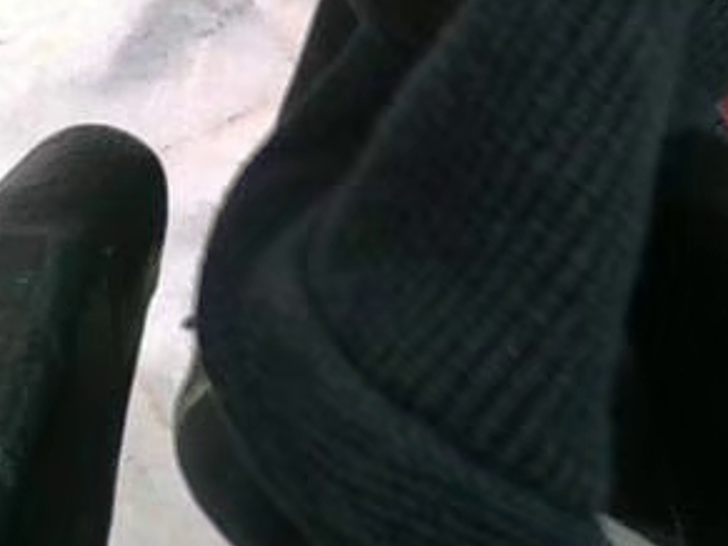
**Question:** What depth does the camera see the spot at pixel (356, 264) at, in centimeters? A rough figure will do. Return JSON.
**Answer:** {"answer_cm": 7}

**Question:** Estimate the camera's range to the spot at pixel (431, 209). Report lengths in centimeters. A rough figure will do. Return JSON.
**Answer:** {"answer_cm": 7}

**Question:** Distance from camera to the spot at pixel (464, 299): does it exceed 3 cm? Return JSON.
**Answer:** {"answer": true}

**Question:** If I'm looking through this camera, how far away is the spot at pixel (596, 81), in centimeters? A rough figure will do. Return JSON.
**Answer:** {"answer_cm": 6}

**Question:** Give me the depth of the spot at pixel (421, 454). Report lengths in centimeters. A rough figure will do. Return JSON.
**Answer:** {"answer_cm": 6}

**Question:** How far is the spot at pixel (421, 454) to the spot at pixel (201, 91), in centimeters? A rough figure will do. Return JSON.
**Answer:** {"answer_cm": 90}

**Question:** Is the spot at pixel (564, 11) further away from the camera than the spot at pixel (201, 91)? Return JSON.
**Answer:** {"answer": false}

